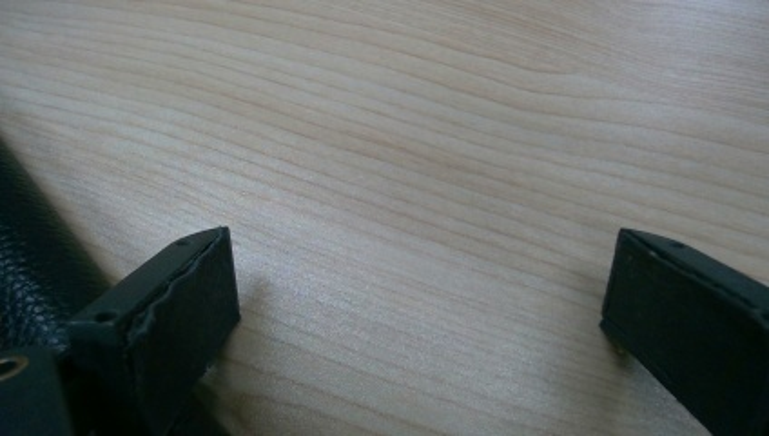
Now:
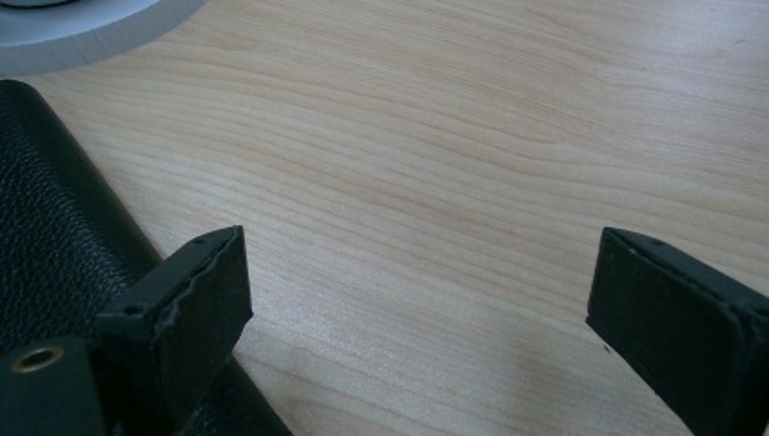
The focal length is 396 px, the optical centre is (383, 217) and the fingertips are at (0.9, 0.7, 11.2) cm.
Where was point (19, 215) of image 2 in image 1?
out of view
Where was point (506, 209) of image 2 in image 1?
[506, 154]
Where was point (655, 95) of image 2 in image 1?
[686, 15]
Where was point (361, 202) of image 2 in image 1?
[329, 148]
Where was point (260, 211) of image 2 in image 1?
[204, 162]
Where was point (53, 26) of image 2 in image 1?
out of view
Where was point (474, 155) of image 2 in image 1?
[467, 89]
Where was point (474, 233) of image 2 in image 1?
[466, 183]
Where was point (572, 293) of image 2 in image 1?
[586, 254]
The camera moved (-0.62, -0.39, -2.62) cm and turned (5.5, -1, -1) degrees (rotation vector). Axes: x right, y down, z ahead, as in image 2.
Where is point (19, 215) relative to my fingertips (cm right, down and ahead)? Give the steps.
Match in image 1: out of view, so can't triangulate
Depth by eye ≈ 12.1 cm
Right of the camera ≈ -11.3 cm
Down from the camera ≈ -0.1 cm
From the fingertips = (right, down, depth) − fingertips = (-11.3, -0.1, 12.1) − (0.9, 0.7, 11.2) = (-12.2, -0.8, 0.9) cm
Between the fingers? no
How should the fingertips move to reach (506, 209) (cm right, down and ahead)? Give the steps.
Match in image 1: (506, 154)
Lens distortion: small
Corrected for the turn = (506, 154) rotated by (-5.5, 1, 1) degrees = (513, 194)
Disparity in y = 194 − 209 = -15 px
Pixels from centre = 194 − 217 = -23 px
Depth = (focal length × move down − pixels from centre × move ahead) ÷ disparity = (396 × (-0.39) − (-23) × (-2.62)) ÷ (-15) = (-154.44 − 60.26) ÷ (-15) = -214.7 ÷ (-15) = 14.3 cm
Right of the camera = (x − centre x) × depth ÷ focal length = (506 − 383) × 14.3 ÷ 396 = 4.4 cm
Down from the camera = (y − centre y) × depth ÷ focal length = (209 − 217) × 14.3 ÷ 396 = -0.3 cm
From the fingertips = (right, down, depth) − fingertips = (4.4, -0.3, 14.3) − (0.9, 0.7, 11.2) = (3.5, -1.0, 3.1) cm
Between the fingers? no
